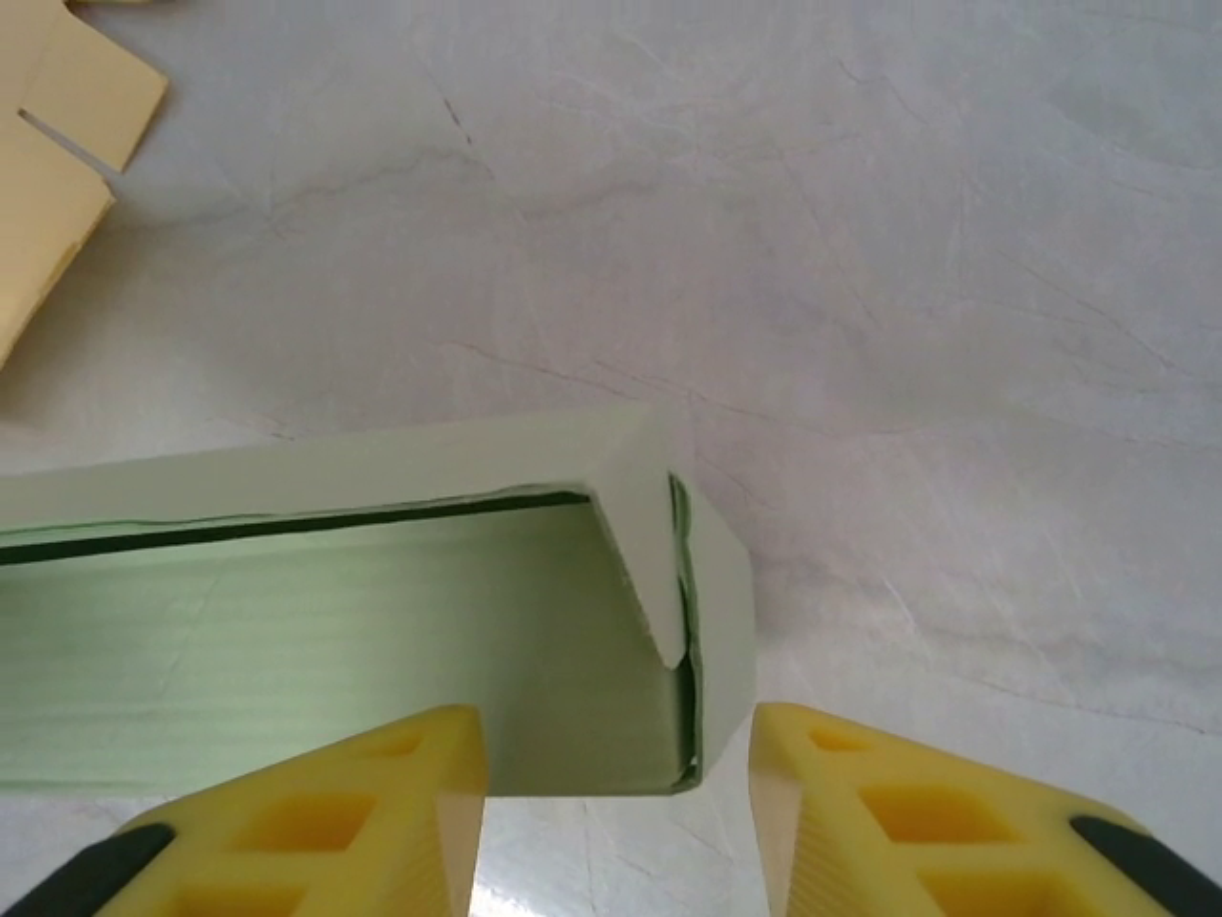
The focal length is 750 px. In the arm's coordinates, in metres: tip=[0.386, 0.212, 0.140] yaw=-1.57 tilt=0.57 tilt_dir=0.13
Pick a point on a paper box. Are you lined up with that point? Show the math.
Paper box: pixel (218, 612)
Where the gripper would land: (617, 731)
Gap right in the picture ~ -0.061 m
Gap up in the picture ~ 0.014 m
Picture right, in the arm's axes = (cos(yaw), sin(yaw)) = (cos(-1.57), sin(-1.57)) = (0.001, -1.000)
Picture up, in the arm's axes = (-sin(yaw), cos(yaw)) = (1.000, 0.001)
Move = gap right * picture right + gap up * picture up = -0.061 * (0.001, -1.000) + 0.014 * (1.000, 0.001) = (0.014, 0.061) m
New position = tip + move = (0.386, 0.212) + (0.014, 0.061) = (0.400, 0.273) m
Distance to move = sqrt(0.014**2 + 0.061**2) = 0.063 m
Lined up (within 0.02 m)? 0.063 >= 0.02, so no
